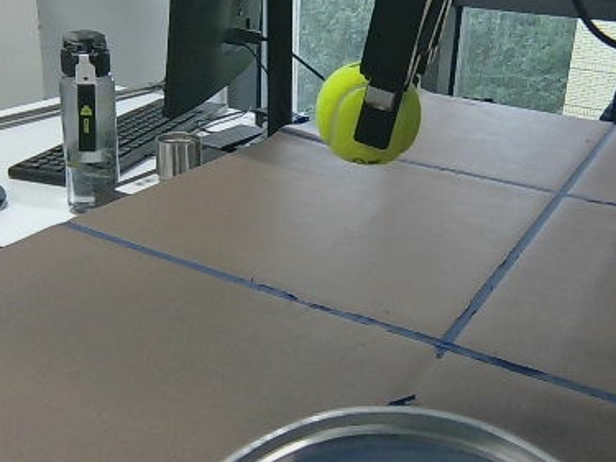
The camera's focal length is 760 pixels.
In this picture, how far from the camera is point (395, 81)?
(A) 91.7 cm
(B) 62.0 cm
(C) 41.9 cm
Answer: (C)
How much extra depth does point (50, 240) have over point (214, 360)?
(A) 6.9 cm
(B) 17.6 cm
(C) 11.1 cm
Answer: (B)
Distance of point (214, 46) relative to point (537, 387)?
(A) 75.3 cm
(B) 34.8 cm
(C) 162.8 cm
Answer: (A)
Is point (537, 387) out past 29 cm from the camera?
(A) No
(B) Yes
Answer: (B)
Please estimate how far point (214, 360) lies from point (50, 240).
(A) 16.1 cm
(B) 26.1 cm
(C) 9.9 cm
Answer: (B)
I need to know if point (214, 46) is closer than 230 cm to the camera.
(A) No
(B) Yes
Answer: (B)
